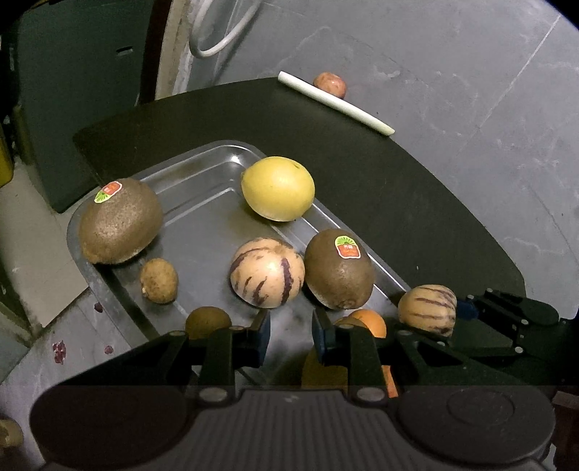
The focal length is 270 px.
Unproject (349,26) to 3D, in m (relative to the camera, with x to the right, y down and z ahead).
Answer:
(0.110, -0.447, 0.384)

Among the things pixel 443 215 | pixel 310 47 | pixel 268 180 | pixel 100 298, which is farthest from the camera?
pixel 310 47

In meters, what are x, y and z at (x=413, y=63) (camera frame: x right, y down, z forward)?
(0.224, -0.352, 0.374)

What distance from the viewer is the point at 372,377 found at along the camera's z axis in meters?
0.067

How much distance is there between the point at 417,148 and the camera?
477 mm

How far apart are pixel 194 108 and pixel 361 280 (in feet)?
0.982

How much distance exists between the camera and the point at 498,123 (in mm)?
348

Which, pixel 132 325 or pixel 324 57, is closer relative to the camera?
pixel 132 325

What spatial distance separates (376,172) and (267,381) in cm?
33.1

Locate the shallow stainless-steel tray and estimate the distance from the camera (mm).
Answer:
(203, 170), 246 mm

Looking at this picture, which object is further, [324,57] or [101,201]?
[324,57]

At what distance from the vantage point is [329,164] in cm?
33.9

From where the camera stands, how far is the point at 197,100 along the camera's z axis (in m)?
0.316

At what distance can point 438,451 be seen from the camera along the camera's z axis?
0.116 feet

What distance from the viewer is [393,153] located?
450mm

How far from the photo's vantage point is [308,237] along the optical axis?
0.254 metres

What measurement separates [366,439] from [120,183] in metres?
0.191

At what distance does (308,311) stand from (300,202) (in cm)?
8.8
